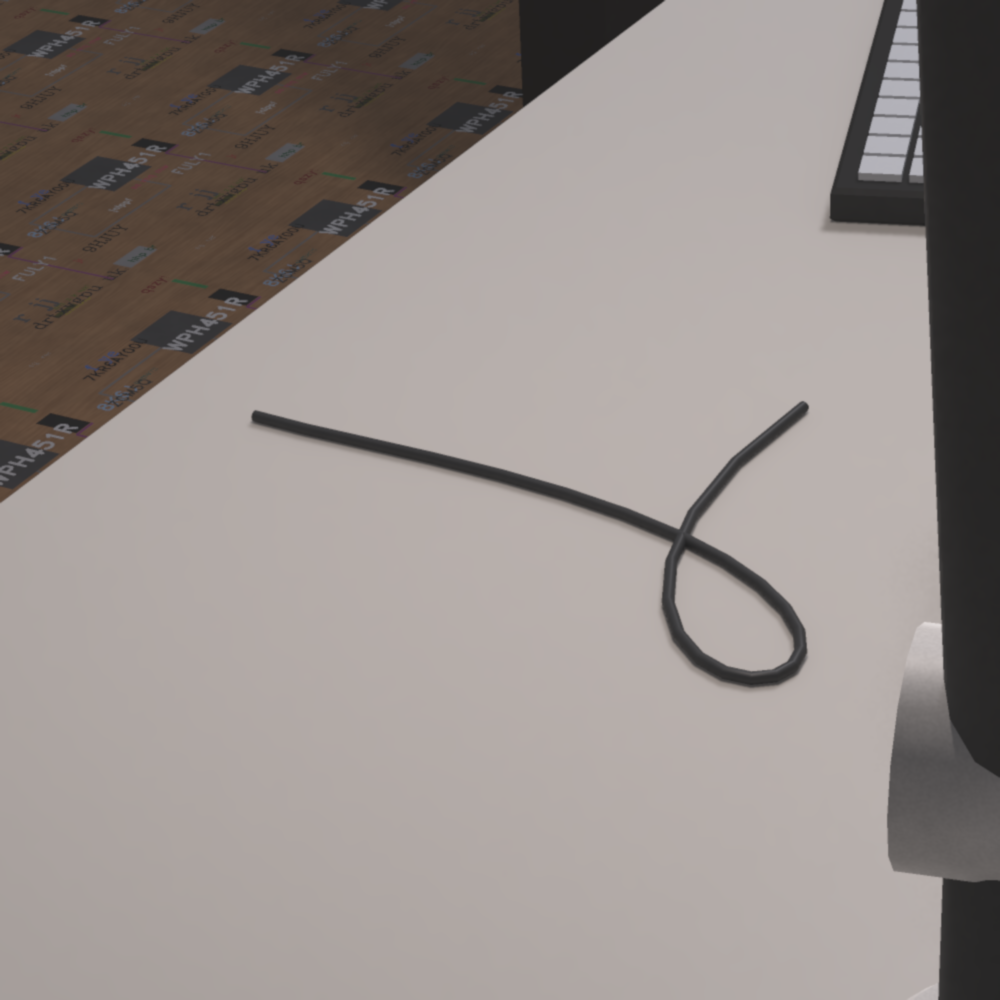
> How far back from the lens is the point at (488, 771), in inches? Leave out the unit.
34.3
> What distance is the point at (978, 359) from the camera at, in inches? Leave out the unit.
21.8
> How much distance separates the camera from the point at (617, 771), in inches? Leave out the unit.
34.2
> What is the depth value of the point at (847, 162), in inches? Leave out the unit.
46.9
